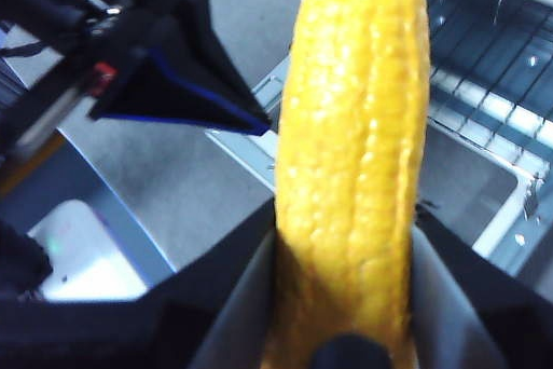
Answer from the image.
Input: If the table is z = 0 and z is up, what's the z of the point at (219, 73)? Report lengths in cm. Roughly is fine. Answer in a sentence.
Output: It's 20 cm up.
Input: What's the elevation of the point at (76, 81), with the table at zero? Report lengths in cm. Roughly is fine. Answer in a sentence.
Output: Its height is 25 cm.
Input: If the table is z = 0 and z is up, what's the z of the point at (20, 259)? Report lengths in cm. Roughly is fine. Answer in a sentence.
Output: It's 4 cm up.
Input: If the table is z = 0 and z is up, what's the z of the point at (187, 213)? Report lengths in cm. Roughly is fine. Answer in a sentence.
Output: Its height is 0 cm.
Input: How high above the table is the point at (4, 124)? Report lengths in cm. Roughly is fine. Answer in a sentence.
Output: Its height is 25 cm.
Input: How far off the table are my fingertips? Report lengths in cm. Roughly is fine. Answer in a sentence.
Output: The drop is 28 cm.
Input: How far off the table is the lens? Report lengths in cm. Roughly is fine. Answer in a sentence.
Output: The camera is at 40 cm.
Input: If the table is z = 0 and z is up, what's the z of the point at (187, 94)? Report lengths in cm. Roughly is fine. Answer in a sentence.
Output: It's 21 cm up.
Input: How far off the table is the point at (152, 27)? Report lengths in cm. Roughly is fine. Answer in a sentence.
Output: It's 24 cm up.
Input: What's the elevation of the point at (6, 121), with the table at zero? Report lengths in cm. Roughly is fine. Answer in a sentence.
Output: Its height is 25 cm.
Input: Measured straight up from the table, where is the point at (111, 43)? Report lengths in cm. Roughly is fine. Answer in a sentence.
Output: It's 25 cm up.
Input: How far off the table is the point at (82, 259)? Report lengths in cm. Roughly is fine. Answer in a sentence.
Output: It's 0 cm up.
